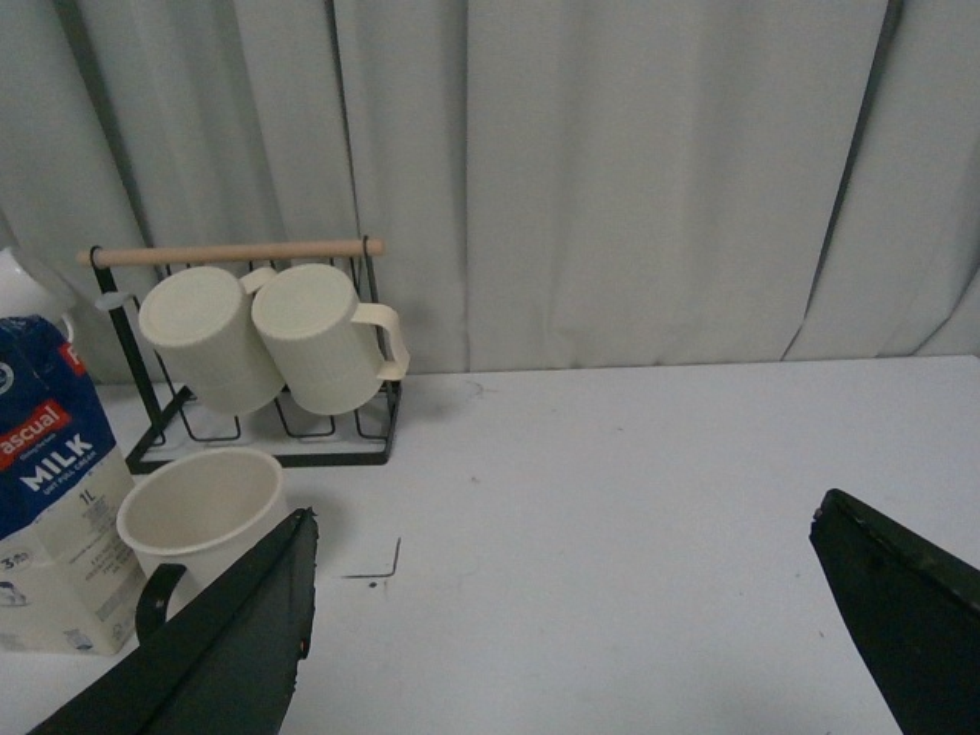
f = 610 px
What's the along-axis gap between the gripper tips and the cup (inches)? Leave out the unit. 9.0
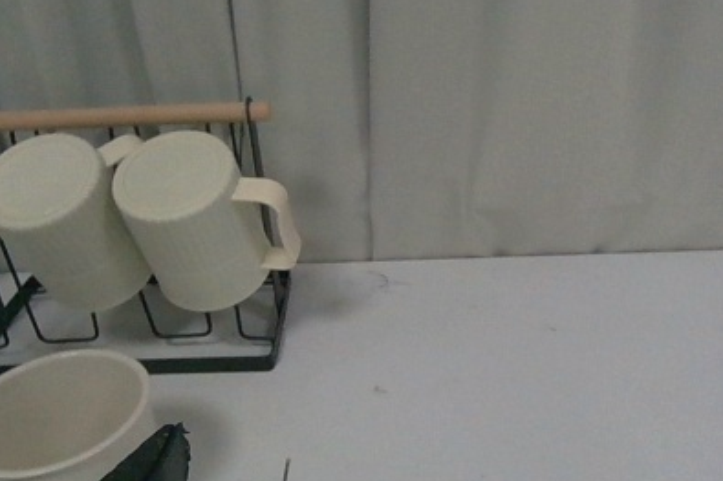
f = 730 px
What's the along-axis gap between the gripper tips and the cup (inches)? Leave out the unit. 9.1
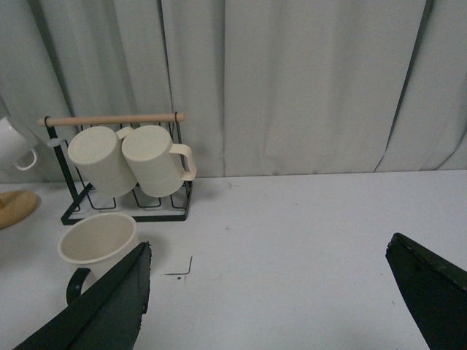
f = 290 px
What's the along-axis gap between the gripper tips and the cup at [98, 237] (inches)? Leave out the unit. 9.2
